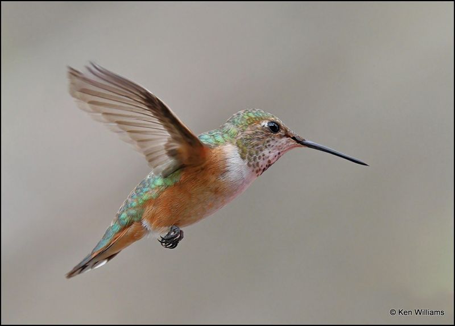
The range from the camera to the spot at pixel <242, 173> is 21.0 centimetres.
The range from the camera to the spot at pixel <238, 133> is 22.2 centimetres.
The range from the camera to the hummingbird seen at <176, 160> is 21.0 centimetres.
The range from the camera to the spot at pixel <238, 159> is 21.5 centimetres.
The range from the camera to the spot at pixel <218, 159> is 21.5 centimetres.
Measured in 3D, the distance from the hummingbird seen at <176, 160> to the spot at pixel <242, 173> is 1.6 centimetres.
